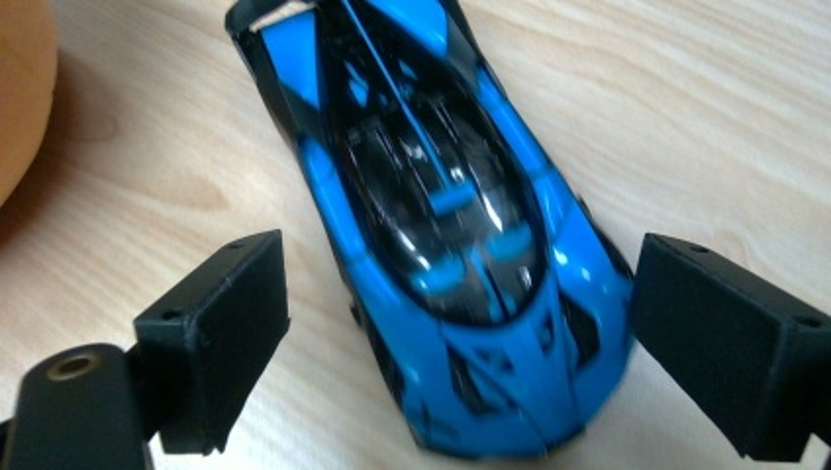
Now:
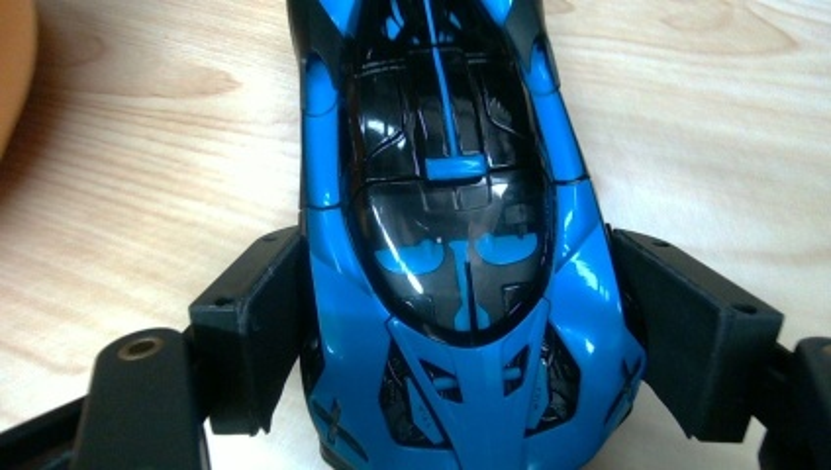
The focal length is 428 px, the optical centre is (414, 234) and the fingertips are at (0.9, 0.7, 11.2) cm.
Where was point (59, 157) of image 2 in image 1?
[43, 234]
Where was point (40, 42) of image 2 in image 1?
[52, 108]
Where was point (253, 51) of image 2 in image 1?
[248, 171]
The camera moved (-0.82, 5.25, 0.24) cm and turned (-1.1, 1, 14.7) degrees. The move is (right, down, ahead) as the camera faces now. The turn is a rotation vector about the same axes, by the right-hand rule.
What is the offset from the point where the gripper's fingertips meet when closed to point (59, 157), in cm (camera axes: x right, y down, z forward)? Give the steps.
In image 1: (43, 234)
Lens distortion: small
Without the rotation = (43, 234) rotated by (1.1, -1, -14.7) degrees = (42, 322)
Shift in y = 322 - 157 = 165 px
Pixels from centre = 322 - 234 = 88 px
Depth = (focal length · move down - pixels from centre · move ahead) / shift = (428 · 5.25 - 88 · 0.24) / 165 = (2247 - 21.12) / 165 = 2225.88 / 165 = 13.5 cm
Right of the camera = (x - centre x) · depth / focal length = (59 - 414) · 13.5 / 428 = -11.2 cm
Down from the camera = (y - centre y) · depth / focal length = (157 - 234) · 13.5 / 428 = -2.4 cm
From the fingertips = (right, down, depth) - fingertips = (-11.2, -2.4, 13.5) - (0.9, 0.7, 11.2) = (-12.1, -3.1, 2.3) cm
Would closing now pinch that exact spot? no
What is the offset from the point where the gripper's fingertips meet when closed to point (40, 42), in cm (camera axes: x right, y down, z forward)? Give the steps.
In image 1: (52, 108)
Lens distortion: small
Without the rotation = (52, 108) rotated by (1.1, -1, -14.7) degrees = (16, 196)
Shift in y = 196 - 42 = 154 px
Pixels from centre = 196 - 234 = -38 px
Depth = (focal length · move down - pixels from centre · move ahead) / shift = (428 · 5.25 - (-38) · 0.24) / 154 = (2247 - (-9.12)) / 154 = 2256.12 / 154 = 14.7 cm
Right of the camera ≈ -13.0 cm
Down from the camera ≈ -6.7 cm
From the fingertips = (right, down, depth) - fingertips = (-13.0, -6.7, 14.7) - (0.9, 0.7, 11.2) = (-13.9, -7.4, 3.5) cm
Would closing now pinch that exact spot? no
